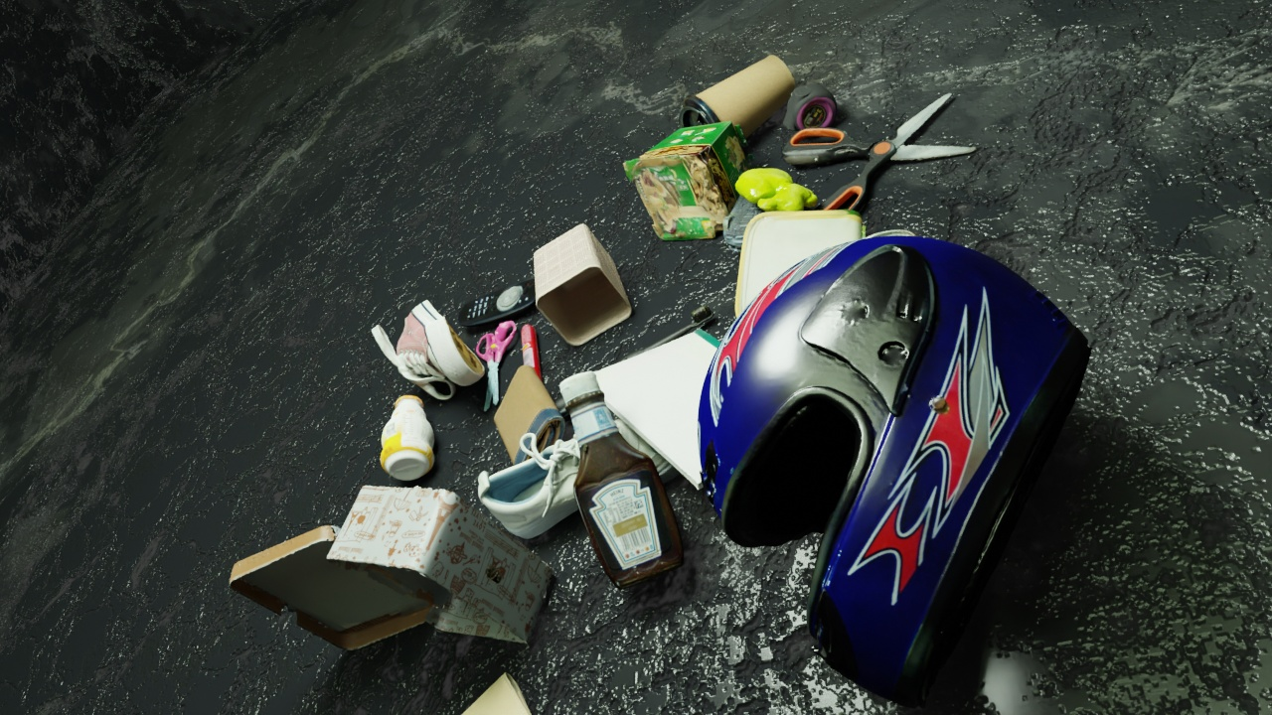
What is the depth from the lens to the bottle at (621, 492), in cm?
83.1
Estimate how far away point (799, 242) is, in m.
0.882
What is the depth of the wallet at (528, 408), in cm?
101.5
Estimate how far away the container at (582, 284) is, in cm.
110.1
